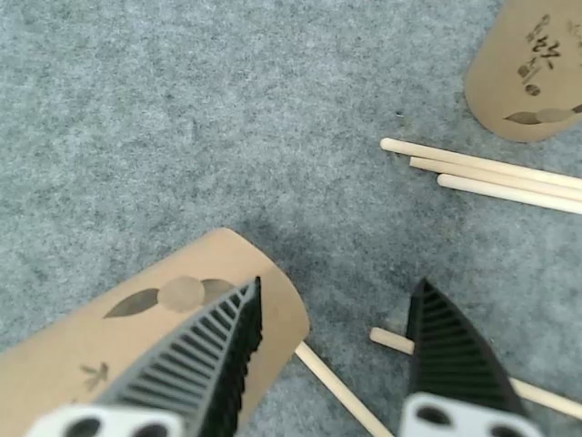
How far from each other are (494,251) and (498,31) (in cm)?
8.0

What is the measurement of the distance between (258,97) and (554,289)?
13.9 cm

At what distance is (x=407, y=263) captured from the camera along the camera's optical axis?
16.1 centimetres

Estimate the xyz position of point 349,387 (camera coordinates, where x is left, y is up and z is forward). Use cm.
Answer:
(-2.3, -6.4, 15.4)

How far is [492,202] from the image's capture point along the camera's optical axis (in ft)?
0.54

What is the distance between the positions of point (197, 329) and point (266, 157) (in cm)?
8.5

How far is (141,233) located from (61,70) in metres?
0.08

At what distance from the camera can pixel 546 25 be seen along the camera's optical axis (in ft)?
0.38

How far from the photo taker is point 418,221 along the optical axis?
16.3 centimetres

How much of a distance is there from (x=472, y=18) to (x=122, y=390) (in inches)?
7.51

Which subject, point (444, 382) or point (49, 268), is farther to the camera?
point (49, 268)

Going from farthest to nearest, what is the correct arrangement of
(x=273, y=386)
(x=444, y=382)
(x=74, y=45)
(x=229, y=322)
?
1. (x=74, y=45)
2. (x=273, y=386)
3. (x=229, y=322)
4. (x=444, y=382)

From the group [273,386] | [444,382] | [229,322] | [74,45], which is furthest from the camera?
[74,45]

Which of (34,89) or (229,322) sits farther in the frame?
(34,89)

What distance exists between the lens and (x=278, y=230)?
163 mm

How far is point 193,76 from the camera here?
17.4 centimetres

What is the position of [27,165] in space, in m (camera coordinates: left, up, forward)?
(0.106, 0.021, 0.168)

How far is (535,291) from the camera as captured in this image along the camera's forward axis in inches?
6.24

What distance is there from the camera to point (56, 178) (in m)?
0.17

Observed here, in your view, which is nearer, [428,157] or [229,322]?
[229,322]

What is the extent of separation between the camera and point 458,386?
0.260 ft

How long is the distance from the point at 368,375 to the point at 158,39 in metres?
0.16

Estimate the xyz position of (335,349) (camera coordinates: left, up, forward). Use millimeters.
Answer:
(-18, -50, 156)
